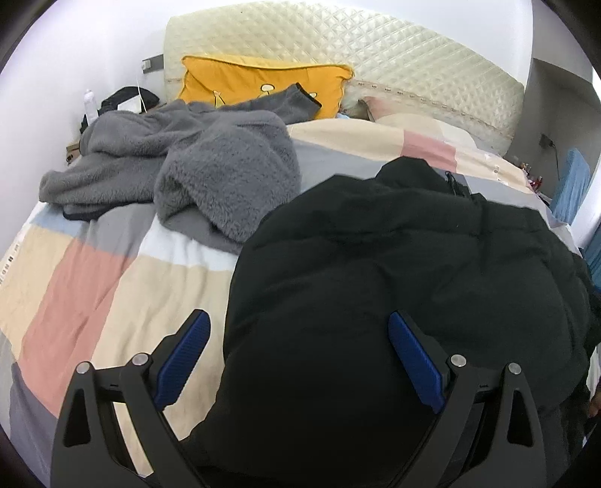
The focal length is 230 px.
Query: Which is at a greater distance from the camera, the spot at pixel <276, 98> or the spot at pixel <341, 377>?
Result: spot at pixel <276, 98>
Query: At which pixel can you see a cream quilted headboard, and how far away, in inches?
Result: <376, 64>, 26.0 in
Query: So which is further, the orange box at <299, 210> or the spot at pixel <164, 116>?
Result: Not found.
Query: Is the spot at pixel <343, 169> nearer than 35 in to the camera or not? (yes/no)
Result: Yes.
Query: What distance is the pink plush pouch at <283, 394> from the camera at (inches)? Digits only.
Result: Pink plush pouch not found.
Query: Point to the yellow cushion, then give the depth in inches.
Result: <259, 83>, 25.2 in
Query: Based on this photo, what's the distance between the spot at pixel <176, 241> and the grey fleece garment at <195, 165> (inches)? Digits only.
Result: 3.9
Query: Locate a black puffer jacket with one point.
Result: <394, 270>
